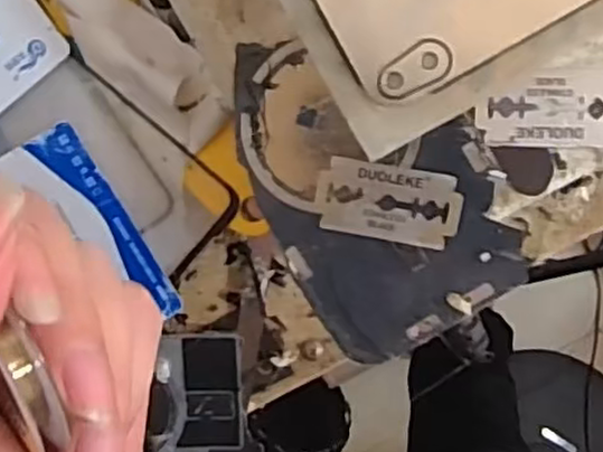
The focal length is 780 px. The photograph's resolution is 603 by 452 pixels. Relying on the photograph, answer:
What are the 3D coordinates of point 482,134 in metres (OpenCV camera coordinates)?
(0.052, -0.026, 0.228)

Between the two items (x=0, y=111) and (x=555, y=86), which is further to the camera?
(x=0, y=111)

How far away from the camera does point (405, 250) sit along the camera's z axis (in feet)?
0.769

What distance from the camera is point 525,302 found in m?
1.362

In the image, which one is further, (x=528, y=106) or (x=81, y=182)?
(x=81, y=182)

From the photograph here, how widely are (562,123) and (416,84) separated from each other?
73 millimetres

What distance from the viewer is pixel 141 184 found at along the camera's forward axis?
295 millimetres

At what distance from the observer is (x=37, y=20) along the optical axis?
0.279 metres

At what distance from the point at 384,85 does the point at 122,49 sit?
0.140m

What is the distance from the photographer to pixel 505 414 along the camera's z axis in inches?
39.85

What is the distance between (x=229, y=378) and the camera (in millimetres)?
320

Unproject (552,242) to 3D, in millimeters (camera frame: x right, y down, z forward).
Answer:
(99, 6, 312)

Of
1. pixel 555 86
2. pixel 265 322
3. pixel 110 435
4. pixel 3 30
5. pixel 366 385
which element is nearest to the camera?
pixel 110 435

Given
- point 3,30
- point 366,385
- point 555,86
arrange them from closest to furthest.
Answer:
point 555,86 < point 3,30 < point 366,385

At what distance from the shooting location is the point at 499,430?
100.1cm

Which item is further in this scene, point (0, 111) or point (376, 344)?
point (0, 111)

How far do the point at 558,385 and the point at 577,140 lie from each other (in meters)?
1.224

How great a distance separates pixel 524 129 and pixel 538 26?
60 mm

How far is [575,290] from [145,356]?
4.181ft

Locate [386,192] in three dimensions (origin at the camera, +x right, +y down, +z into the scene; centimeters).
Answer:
(2.5, -1.0, 23.2)

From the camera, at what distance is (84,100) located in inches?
11.45

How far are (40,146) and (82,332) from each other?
0.147 metres

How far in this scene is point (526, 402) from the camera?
1374mm
